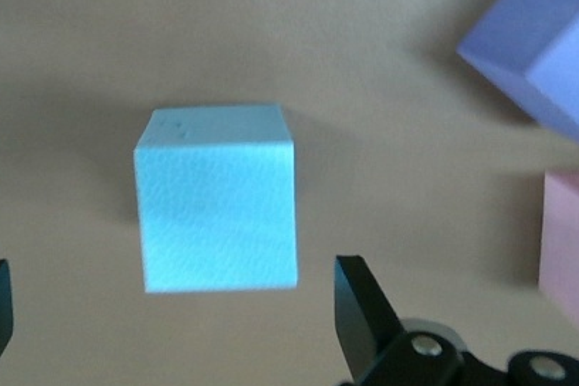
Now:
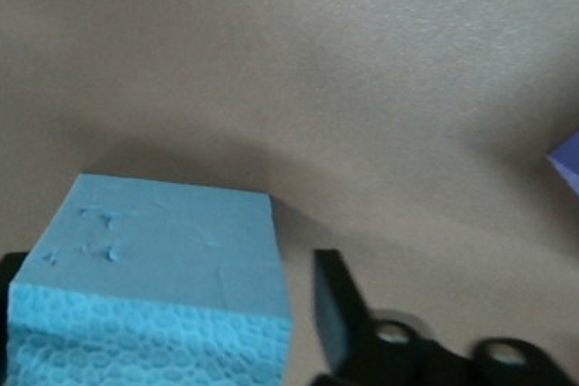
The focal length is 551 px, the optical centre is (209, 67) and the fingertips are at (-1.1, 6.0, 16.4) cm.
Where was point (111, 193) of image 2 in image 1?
[178, 114]
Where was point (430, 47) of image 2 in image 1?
out of view
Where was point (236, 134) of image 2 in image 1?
[250, 70]
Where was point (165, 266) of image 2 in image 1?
[219, 136]
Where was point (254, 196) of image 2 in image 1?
[269, 106]
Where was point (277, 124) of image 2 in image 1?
[276, 57]
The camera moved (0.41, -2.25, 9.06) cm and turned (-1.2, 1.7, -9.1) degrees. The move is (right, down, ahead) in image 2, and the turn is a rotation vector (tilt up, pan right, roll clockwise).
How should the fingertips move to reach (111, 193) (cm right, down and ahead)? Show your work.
In image 1: (178, 114)
Lens distortion: small
Corrected for the turn = (178, 114) rotated by (1.2, -1.7, 9.1) degrees = (156, 96)
Shift in y = 96 − 193 = -97 px
Pixels from centre = 96 − 67 = 29 px
Depth = (focal length × move down − pixels from centre × move ahead) / shift = (551 × (-2.25) − 29 × 9.06) / (-97) = (-1239.75 − 262.74) / (-97) = -1502.49 / (-97) = 15.5 cm
Right of the camera = (x − centre x) × depth / focal length = (111 − 209) × 15.5 / 551 = -2.8 cm
Down from the camera = (y − centre y) × depth / focal length = (193 − 67) × 15.5 / 551 = 3.5 cm
From the fingertips = (right, down, depth) − fingertips = (-2.8, 3.5, 15.5) − (-1.1, 6.0, 16.4) = (-1.7, -2.5, -0.9) cm
Would the fingertips close on that exact spot? no
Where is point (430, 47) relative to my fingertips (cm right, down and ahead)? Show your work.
In image 1: out of view, so can't triangulate
Depth by eye ≈ 15.8 cm
Right of the camera = (x − centre x) × depth / focal length = (430 − 209) × 15.8 / 551 = 6.3 cm
Down from the camera = (y − centre y) × depth / focal length = (47 − 67) × 15.8 / 551 = -0.6 cm
From the fingertips = (right, down, depth) − fingertips = (6.3, -0.6, 15.8) − (-1.1, 6.0, 16.4) = (7.4, -6.6, -0.6) cm
Would the fingertips close on that exact spot? no
